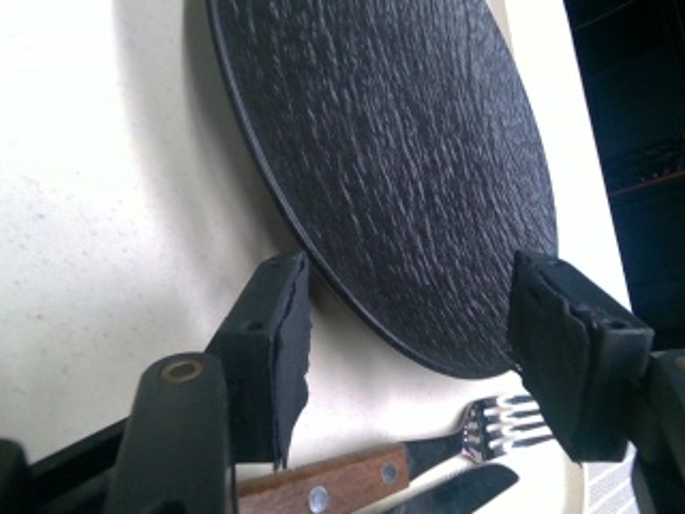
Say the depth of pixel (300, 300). 0.086m
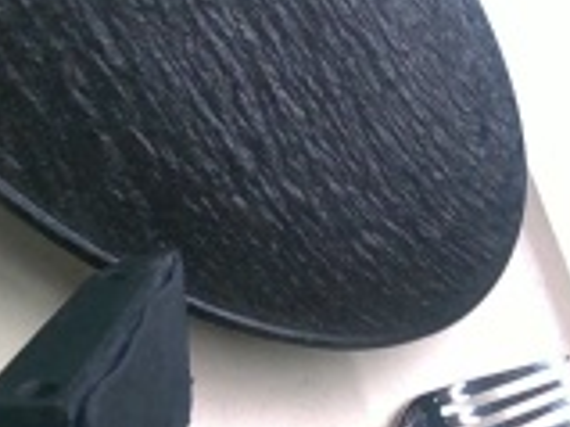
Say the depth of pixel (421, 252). 0.187m
